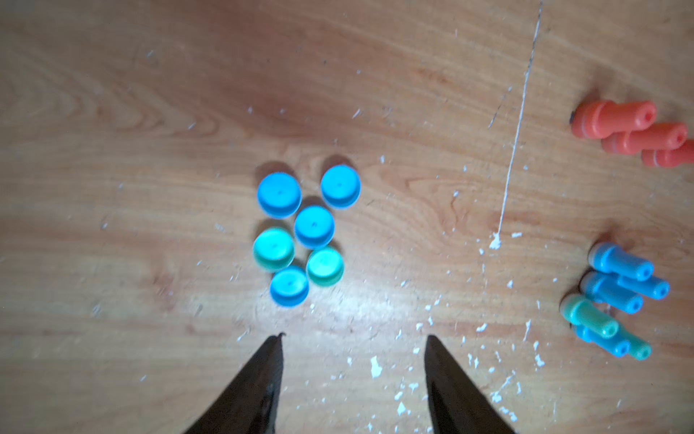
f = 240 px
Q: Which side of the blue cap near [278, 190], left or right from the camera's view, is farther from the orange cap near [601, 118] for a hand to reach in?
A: left
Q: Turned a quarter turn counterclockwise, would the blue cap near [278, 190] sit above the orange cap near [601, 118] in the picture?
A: no
